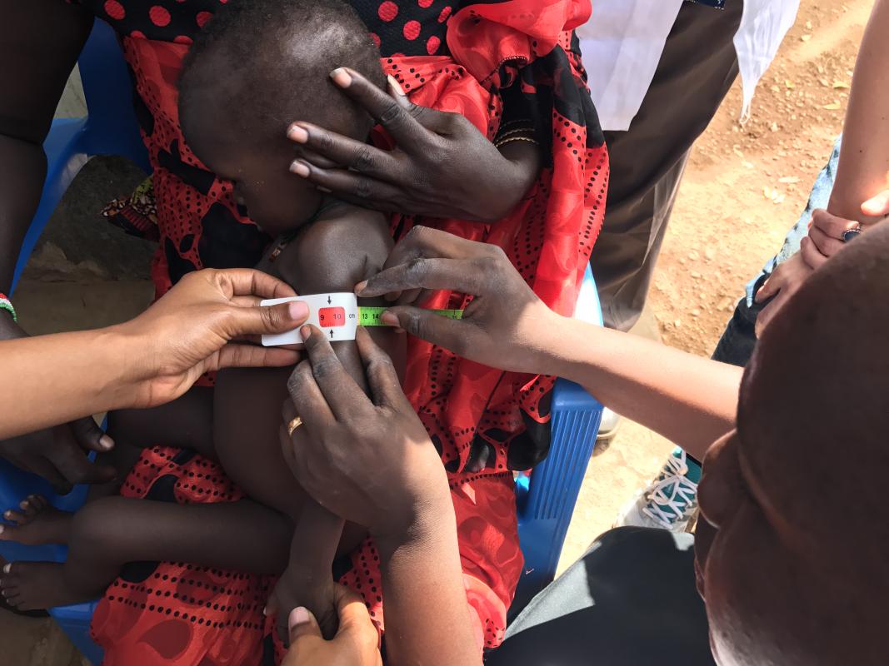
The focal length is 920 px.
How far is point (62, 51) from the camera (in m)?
0.81
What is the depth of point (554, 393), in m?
0.83
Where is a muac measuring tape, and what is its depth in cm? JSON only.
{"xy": [336, 317], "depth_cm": 74.6}
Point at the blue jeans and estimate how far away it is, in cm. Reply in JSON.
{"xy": [751, 310], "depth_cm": 96.8}
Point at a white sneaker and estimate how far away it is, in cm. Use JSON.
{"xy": [666, 497], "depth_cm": 111.7}
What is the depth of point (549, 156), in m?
0.85
